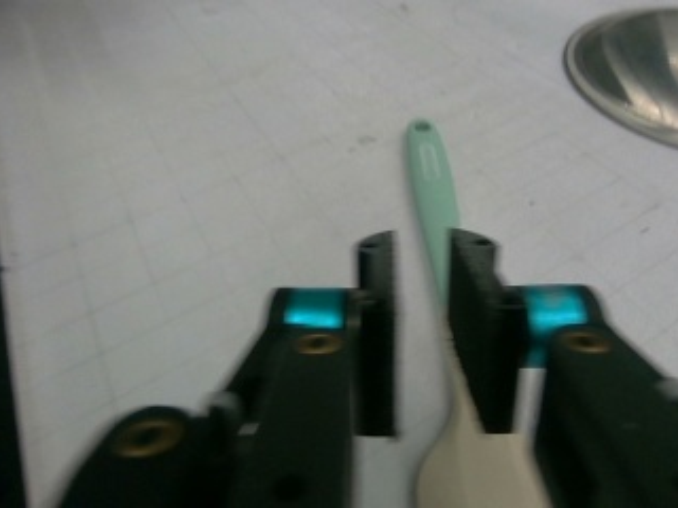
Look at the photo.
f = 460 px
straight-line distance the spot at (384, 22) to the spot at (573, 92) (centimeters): 13.3
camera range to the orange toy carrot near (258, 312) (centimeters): no orange toy carrot in this image
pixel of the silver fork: not visible
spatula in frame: true
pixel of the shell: not in this picture
